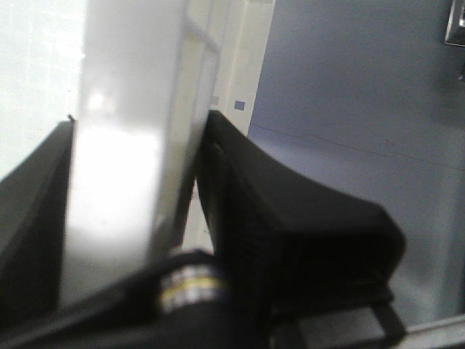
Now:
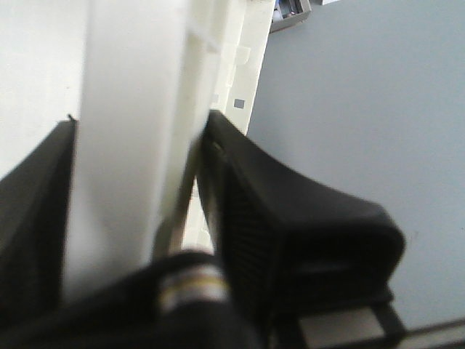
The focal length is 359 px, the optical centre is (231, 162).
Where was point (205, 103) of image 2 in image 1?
[205, 103]
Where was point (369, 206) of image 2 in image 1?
on the gripper
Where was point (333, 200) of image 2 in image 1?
on the gripper
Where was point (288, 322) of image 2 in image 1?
on the gripper
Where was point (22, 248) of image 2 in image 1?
on the gripper
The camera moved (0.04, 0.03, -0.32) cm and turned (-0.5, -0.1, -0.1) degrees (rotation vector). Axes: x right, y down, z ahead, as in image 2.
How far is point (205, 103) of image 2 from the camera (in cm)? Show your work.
In image 1: (205, 103)
Lens distortion: small
With the camera's turn undone = (205, 103) rotated by (0.5, 0.1, 0.1) degrees = (206, 100)
Shift in y = 100 - 103 = -3 px, too small to triangulate
Depth ≈ 10.6 cm
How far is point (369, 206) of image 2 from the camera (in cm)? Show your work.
In image 1: it moves with the camera, so can't triangulate
Depth ≈ 6.6 cm
